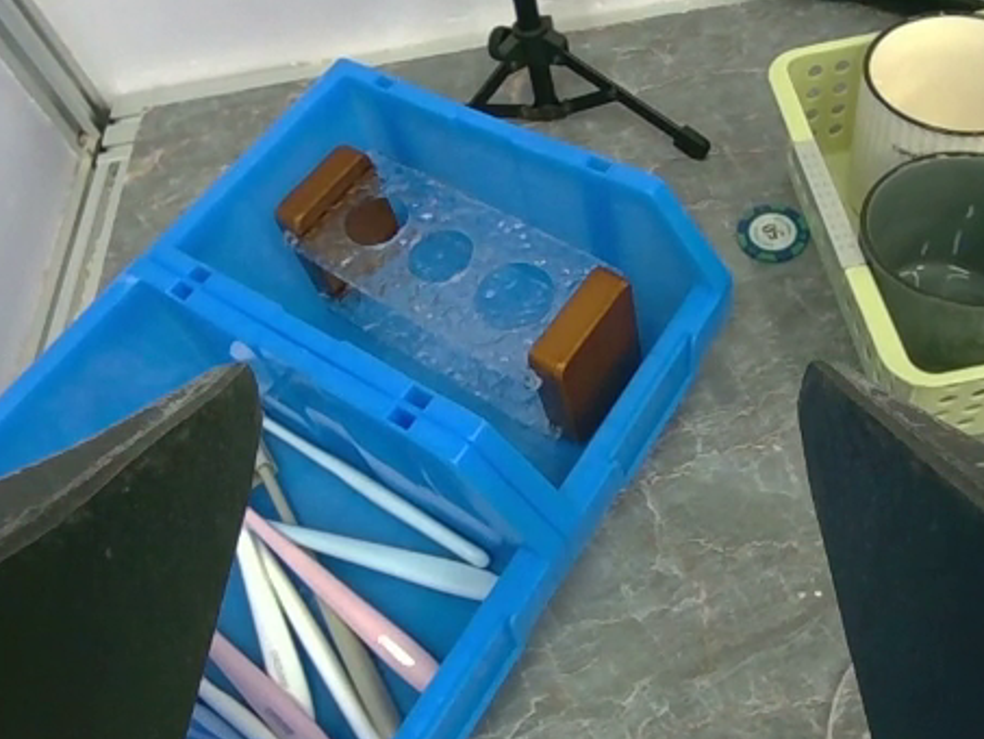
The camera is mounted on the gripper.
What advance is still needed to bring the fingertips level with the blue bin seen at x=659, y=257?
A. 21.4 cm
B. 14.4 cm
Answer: A
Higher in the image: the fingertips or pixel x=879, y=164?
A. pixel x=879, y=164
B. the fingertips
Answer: A
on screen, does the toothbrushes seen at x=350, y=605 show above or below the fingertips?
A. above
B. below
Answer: B
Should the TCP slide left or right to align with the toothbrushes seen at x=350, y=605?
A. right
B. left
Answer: B
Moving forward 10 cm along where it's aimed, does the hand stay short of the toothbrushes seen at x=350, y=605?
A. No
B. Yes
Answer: A
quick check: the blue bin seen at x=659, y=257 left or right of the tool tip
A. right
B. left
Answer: A
